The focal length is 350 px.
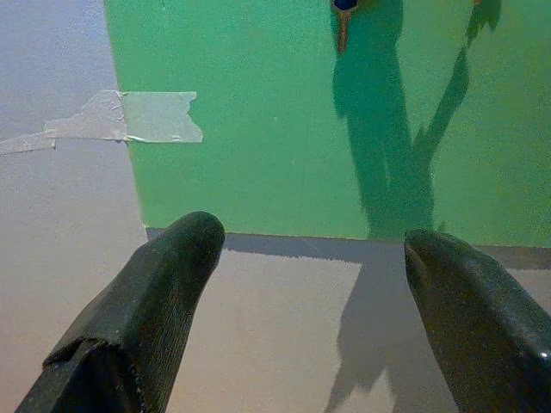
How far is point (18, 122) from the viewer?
1.072ft

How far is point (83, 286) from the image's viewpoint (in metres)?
0.430

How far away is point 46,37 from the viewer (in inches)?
11.44

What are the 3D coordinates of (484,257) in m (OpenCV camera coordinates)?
(0.045, 0.012, 0.076)

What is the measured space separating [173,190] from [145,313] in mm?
299

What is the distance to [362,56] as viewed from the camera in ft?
0.881

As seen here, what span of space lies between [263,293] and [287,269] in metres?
0.047

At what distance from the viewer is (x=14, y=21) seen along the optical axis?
11.24 inches

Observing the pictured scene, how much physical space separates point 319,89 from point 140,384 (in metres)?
0.264

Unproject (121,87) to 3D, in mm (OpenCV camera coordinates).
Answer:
(-138, -103, 304)

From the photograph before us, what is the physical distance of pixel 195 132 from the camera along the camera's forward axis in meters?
0.315

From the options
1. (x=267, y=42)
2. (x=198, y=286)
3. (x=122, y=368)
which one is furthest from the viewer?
(x=267, y=42)

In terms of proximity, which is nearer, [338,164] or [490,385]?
[490,385]

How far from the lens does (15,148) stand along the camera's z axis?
13.37 inches

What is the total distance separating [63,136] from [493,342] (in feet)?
1.233

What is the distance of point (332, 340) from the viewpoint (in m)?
0.456

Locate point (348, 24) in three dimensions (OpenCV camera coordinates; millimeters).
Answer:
(51, -134, 258)

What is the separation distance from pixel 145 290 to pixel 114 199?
33.5cm

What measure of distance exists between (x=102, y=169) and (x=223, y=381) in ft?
1.137

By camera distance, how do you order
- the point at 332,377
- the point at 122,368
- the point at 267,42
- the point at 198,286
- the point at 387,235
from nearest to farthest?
the point at 122,368 → the point at 198,286 → the point at 267,42 → the point at 387,235 → the point at 332,377

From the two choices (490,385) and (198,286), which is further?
(198,286)

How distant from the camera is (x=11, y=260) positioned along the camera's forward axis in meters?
0.410

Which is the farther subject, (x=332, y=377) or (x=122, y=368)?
(x=332, y=377)
